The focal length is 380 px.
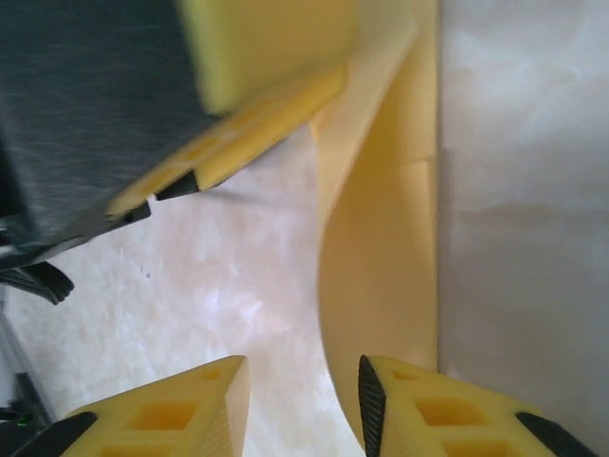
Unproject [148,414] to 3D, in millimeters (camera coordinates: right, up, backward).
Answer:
(-29, -34, -70)

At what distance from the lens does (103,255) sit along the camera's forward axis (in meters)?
0.279

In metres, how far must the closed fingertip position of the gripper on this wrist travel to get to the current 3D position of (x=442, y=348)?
0.038

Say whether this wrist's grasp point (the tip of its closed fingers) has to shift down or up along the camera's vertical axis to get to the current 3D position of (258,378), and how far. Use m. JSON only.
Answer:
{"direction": "down", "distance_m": 0.025}

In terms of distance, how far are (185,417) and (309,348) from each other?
2.83 inches

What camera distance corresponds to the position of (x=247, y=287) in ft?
0.524

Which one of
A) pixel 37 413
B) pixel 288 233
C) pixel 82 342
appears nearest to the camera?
pixel 288 233

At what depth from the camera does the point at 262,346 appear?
0.499 feet

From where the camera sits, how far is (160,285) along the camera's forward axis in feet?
0.703

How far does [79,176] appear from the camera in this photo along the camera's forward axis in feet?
0.188

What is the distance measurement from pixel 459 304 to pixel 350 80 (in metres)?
0.075

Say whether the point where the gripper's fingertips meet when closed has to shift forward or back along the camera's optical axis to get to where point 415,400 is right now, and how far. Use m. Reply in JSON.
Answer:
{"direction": "back", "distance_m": 0.024}

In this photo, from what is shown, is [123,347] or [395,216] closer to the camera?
[395,216]

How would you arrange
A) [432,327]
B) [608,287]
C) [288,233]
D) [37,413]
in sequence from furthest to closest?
[37,413] > [288,233] > [432,327] > [608,287]

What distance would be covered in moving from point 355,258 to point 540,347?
54 mm

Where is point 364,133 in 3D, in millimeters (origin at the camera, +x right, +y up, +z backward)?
(18, 30, -114)

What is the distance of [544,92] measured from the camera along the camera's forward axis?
0.087 metres

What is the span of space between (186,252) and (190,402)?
13.6cm

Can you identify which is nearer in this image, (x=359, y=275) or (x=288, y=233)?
(x=359, y=275)

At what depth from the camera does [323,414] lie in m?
0.129

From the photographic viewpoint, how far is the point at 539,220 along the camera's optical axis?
0.087 m

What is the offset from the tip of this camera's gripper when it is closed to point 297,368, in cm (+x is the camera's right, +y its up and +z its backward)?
(-0.3, -1.5, -4.5)

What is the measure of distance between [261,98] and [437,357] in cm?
8.2

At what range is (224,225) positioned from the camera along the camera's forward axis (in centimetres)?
17.3

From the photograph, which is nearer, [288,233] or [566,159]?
[566,159]

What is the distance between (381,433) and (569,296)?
2.03 inches

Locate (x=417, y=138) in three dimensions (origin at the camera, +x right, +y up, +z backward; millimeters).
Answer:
(32, 27, -107)
